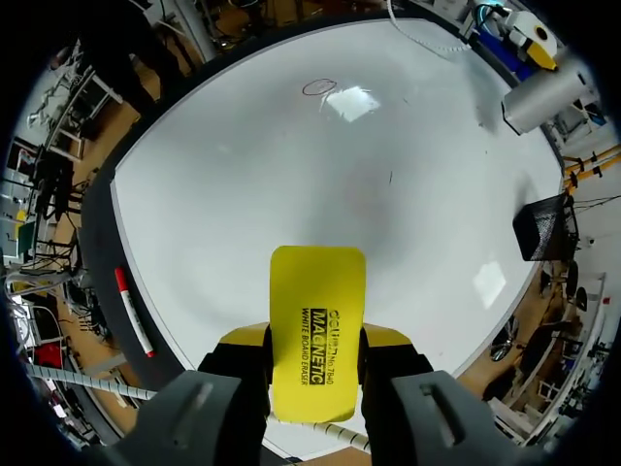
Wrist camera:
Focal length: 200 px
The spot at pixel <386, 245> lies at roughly 0.20 metres from the camera.
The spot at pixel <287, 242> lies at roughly 0.20 metres from the camera.
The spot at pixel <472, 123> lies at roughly 0.21 metres from the camera.
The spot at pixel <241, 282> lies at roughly 0.20 metres from the camera.
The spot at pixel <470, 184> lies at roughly 0.20 metres from the camera.
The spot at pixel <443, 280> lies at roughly 0.19 metres from the camera.
